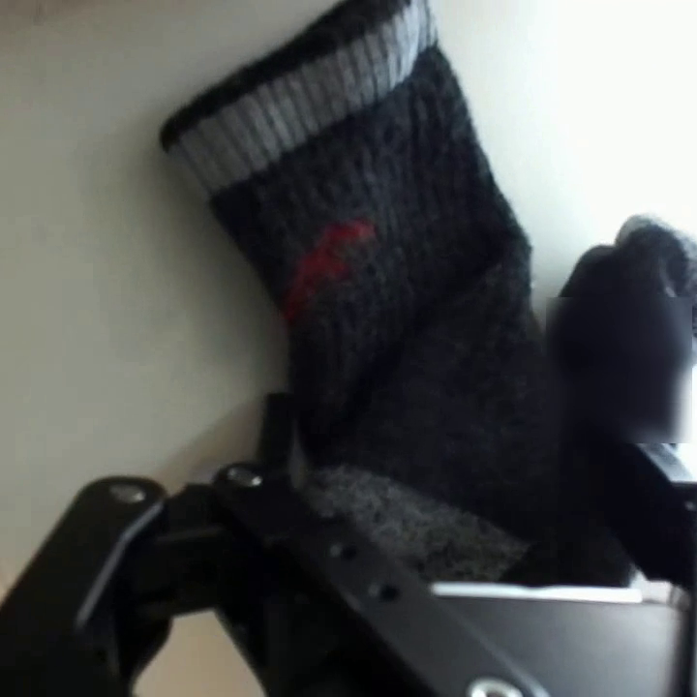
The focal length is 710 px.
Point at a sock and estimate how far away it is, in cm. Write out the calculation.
Pixel: (402, 213)
Opposite edges: (287, 353), (531, 250)
Apparent size = √((531 - 287)² + (353 - 250)²) = 265 px
Real size ≈ 5.9 cm
Distance from the camera = focal length · real size / apparent size = 710 · 5.9 / 265 = 15.8 cm
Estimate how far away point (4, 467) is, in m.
0.136
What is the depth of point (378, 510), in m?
0.149
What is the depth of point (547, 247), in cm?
17.0
